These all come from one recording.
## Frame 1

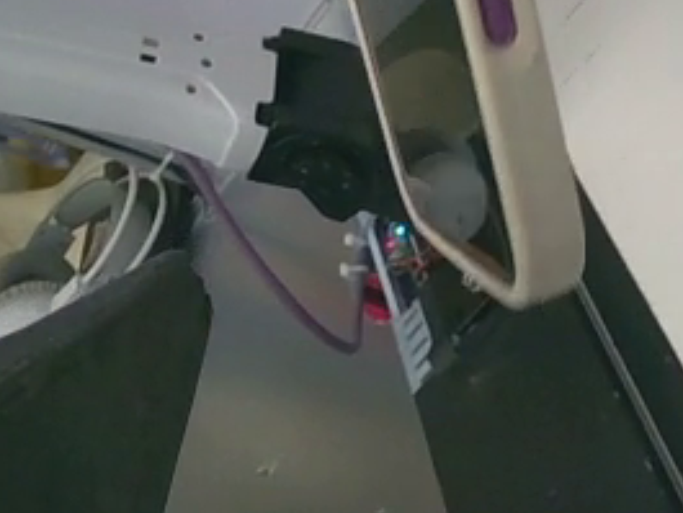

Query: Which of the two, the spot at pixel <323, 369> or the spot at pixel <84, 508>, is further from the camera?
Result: The spot at pixel <323, 369>, I'd say.
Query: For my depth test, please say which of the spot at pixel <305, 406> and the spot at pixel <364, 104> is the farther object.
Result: My answer is the spot at pixel <305, 406>.
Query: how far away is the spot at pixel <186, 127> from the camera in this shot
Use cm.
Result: Estimated at 53.4cm.
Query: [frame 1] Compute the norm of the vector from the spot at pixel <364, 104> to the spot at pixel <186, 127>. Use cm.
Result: Around 9.5cm, point to point.
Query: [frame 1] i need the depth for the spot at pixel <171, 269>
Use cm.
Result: 14.2cm from the camera.
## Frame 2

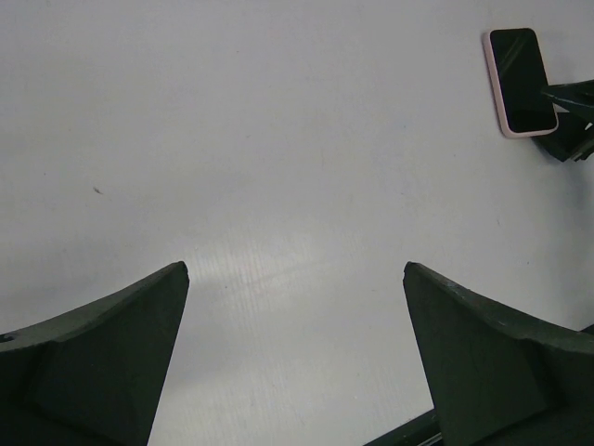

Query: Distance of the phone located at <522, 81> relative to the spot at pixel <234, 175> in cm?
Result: Approximately 42.8cm.
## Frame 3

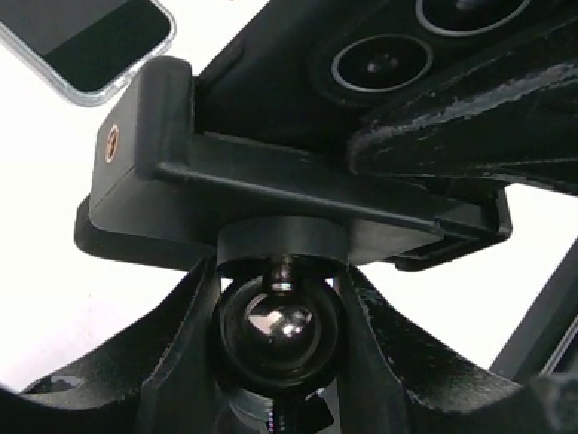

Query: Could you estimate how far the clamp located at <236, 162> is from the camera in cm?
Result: Its depth is about 10.3cm.
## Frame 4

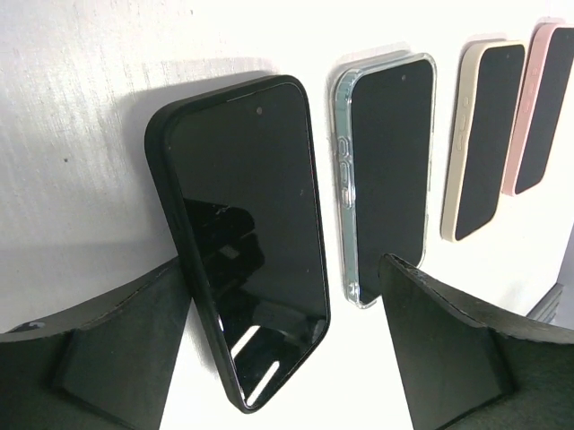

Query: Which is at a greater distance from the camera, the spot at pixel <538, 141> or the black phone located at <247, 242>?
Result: I'd go with the spot at pixel <538, 141>.
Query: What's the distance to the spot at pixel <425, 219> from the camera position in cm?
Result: 24.8cm or so.
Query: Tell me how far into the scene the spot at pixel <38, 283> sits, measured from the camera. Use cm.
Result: Somewhere near 11.9cm.
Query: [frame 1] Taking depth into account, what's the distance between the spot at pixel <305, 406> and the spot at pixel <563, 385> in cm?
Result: Somewhere around 25.1cm.
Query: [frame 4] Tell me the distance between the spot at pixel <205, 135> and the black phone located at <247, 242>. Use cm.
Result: Approximately 4.7cm.
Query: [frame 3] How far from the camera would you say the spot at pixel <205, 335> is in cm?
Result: It's 9.5cm away.
